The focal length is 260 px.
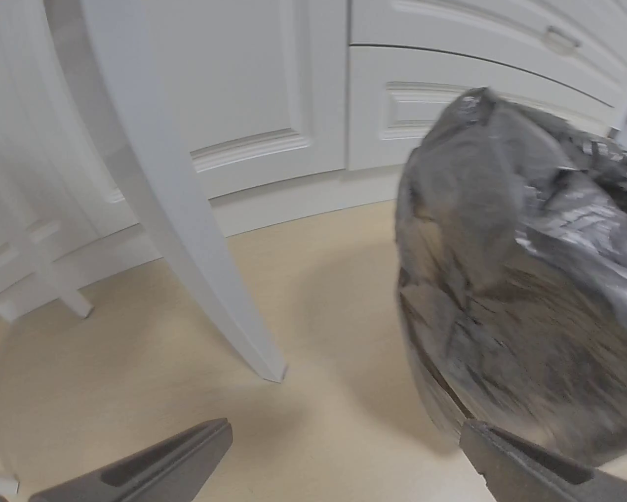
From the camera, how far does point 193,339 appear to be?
31.0 centimetres

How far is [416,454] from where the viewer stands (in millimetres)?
188

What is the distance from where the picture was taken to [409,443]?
198 millimetres

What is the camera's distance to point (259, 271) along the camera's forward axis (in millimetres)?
382

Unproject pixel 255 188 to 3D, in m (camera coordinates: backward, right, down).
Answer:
(-0.392, -0.089, -0.096)

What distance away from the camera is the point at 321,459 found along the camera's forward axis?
0.651ft

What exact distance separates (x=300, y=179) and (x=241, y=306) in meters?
0.279

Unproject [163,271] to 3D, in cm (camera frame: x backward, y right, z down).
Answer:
(-40.5, -25.3, 2.8)

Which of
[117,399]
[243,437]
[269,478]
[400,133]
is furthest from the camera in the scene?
[400,133]

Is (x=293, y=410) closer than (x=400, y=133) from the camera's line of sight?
Yes

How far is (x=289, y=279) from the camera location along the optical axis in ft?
1.198

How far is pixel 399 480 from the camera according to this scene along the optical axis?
0.570ft

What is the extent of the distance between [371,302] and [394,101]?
0.289 meters

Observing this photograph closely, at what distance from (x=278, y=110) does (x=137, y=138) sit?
276 millimetres

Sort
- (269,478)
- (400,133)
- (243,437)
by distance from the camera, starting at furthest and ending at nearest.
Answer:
(400,133), (243,437), (269,478)

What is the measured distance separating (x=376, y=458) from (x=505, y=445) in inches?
7.93

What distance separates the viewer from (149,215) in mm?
103

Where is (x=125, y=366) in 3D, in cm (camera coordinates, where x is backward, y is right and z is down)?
(-28.9, -26.5, 14.5)

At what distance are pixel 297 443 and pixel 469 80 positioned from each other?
0.543 meters

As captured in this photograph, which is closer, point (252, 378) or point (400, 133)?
point (252, 378)

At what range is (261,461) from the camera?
0.201 meters

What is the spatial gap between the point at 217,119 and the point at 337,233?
243 millimetres

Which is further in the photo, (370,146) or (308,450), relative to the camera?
(370,146)
